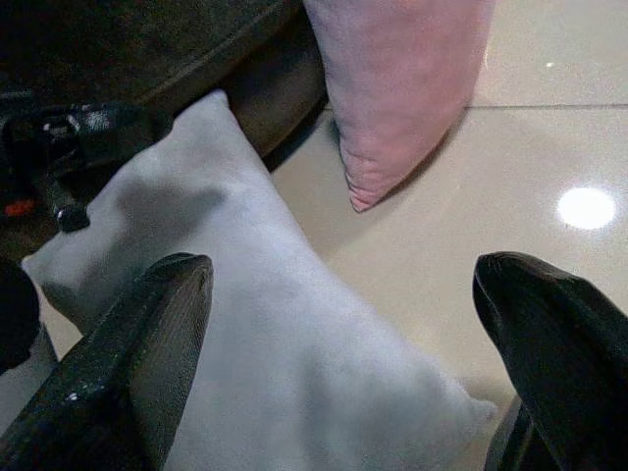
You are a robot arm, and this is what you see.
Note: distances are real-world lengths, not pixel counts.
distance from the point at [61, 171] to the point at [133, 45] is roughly seventeen centimetres
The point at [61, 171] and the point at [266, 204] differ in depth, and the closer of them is the point at [61, 171].
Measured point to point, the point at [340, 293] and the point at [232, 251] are ten centimetres apart.
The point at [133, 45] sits thirty-two centimetres from the camera.
